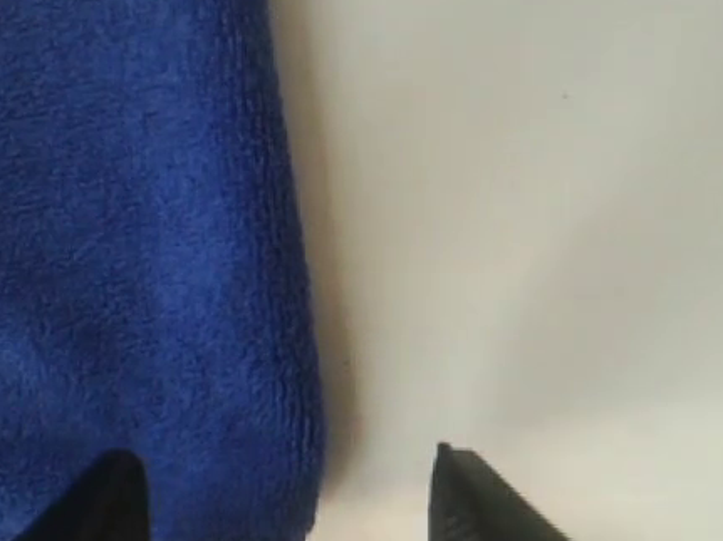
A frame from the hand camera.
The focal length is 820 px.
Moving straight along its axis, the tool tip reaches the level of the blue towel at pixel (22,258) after 35mm.
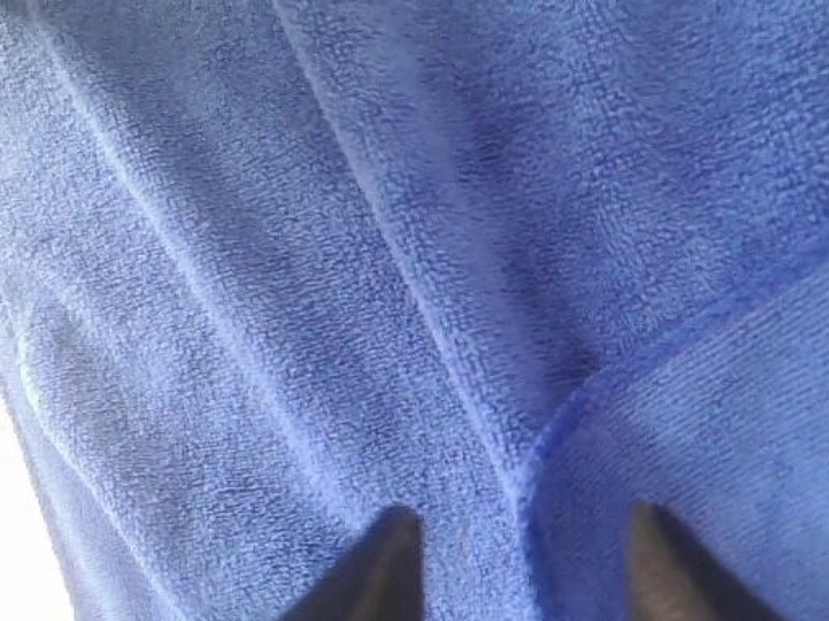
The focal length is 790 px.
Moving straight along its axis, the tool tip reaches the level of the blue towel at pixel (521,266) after 36mm.
